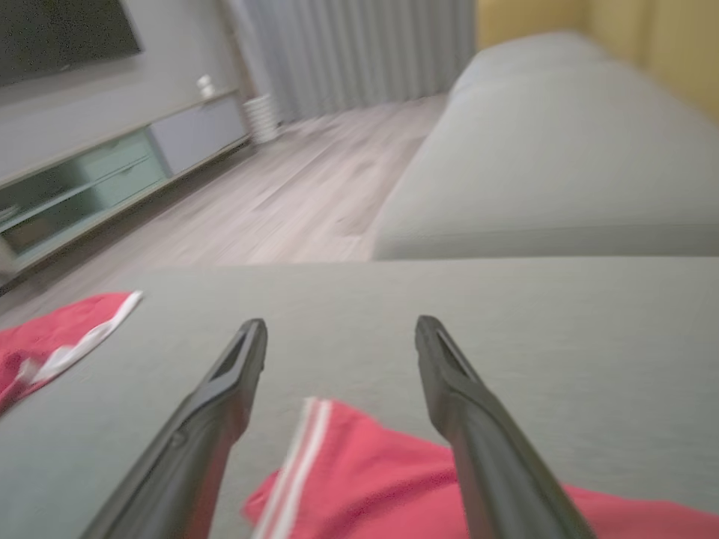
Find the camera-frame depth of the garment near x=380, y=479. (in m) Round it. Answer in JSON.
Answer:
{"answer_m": 0.17}
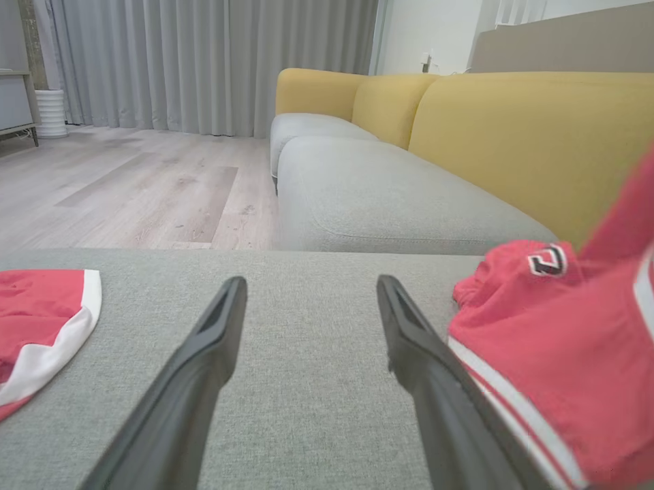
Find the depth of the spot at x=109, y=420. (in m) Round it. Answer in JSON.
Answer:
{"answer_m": 0.19}
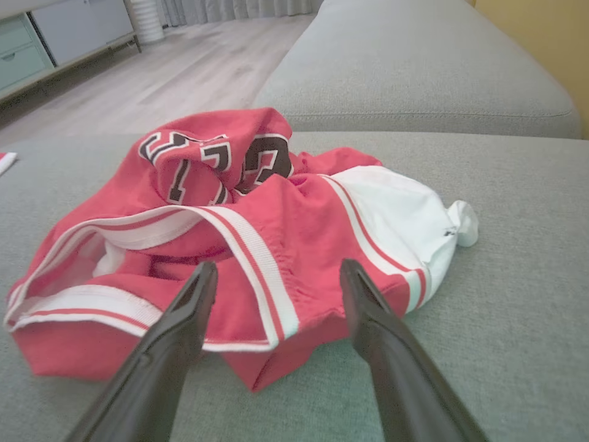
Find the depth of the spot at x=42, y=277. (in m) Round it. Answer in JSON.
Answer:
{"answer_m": 0.16}
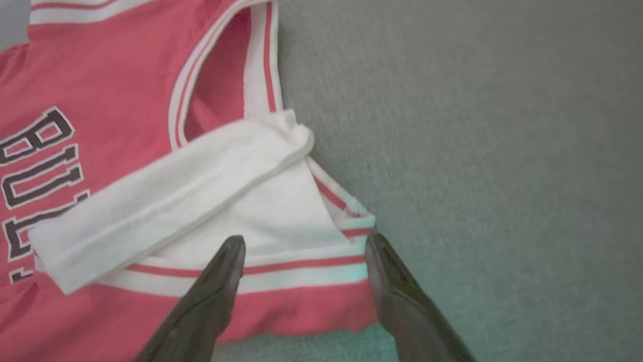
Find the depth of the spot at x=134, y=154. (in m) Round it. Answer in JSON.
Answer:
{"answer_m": 0.17}
